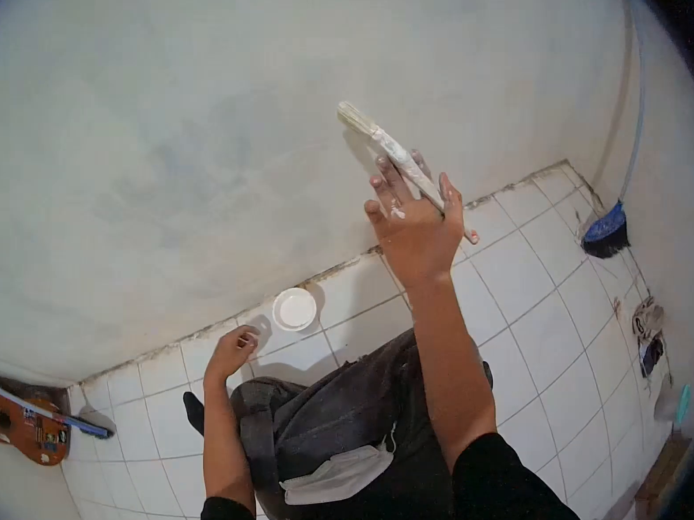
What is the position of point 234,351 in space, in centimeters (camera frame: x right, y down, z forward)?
(-21.3, 17.8, 46.9)

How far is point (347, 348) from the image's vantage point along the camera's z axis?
599 mm

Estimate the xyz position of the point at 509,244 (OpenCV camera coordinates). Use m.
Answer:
(0.445, -0.043, 0.645)

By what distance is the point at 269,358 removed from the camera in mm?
604

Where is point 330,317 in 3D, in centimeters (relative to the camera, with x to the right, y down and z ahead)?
(-3.8, 13.3, 62.5)

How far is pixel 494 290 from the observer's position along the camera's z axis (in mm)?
599

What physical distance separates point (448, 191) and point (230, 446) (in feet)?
1.561

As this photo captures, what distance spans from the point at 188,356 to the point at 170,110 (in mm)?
624

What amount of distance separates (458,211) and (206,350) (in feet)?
2.212

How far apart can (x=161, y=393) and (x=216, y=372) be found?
0.363m

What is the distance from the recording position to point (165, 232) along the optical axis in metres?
0.319

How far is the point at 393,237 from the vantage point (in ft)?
1.020

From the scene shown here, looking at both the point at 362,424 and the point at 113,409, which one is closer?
the point at 362,424

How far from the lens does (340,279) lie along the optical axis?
2.179 feet

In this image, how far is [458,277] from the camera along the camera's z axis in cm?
63.8

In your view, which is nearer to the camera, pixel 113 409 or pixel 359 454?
pixel 359 454

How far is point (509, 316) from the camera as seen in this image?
0.563 meters

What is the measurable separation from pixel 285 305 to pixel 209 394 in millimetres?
239

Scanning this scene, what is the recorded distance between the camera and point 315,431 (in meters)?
0.359

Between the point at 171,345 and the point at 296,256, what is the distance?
1.570ft
